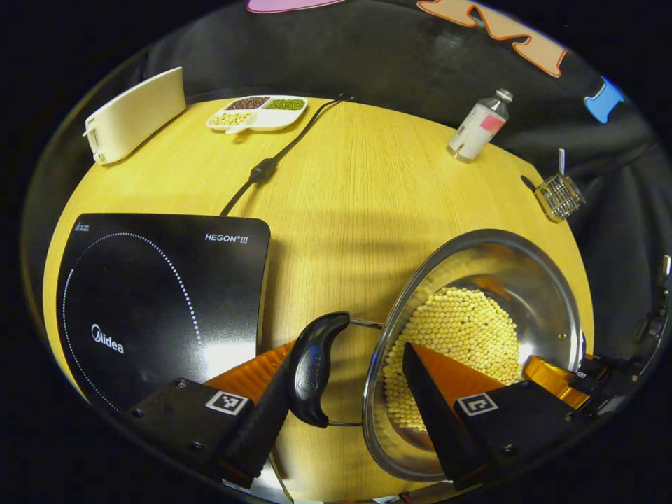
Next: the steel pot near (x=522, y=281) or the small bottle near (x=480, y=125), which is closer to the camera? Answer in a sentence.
The steel pot is closer.

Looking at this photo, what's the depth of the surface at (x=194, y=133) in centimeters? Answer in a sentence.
I'd estimate 27.6 cm.

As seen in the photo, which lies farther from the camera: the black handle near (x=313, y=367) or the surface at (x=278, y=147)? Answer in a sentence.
The surface at (x=278, y=147) is further.

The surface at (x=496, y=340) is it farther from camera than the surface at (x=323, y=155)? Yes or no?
no

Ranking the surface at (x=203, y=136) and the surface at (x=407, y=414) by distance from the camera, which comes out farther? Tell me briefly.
Probably the surface at (x=203, y=136).

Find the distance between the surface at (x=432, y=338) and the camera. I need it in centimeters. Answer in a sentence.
The surface at (x=432, y=338) sits about 16.2 cm away.

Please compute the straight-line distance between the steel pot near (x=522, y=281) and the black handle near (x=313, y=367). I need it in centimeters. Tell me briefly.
Roughly 21.4 cm in a straight line.

